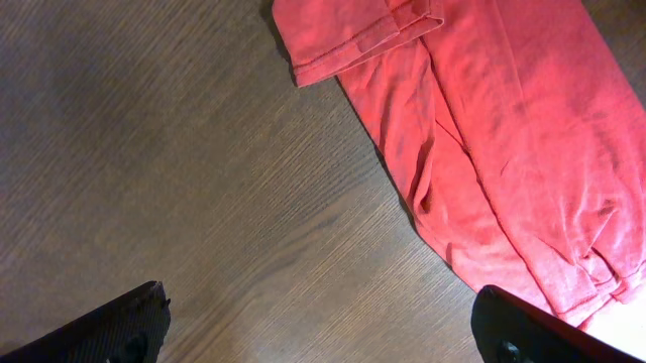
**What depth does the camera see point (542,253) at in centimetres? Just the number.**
29.6

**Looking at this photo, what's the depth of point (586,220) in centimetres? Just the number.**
28.6

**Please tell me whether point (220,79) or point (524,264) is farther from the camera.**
point (524,264)

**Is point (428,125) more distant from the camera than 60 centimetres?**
Nope

